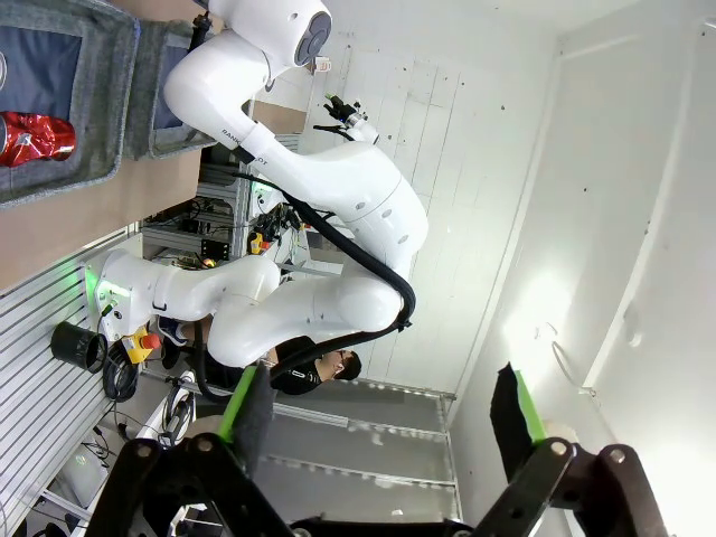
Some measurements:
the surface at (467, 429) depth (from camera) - 372.7 cm
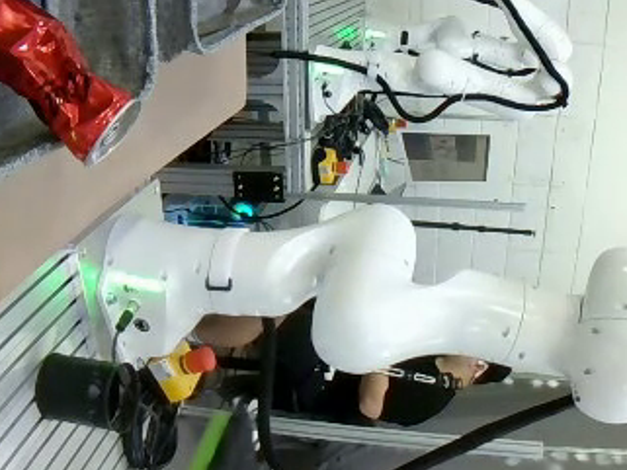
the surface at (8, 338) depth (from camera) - 72.3 cm
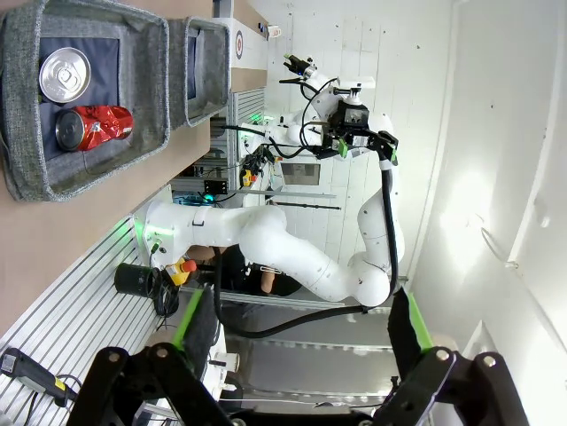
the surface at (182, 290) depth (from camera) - 116.7 cm
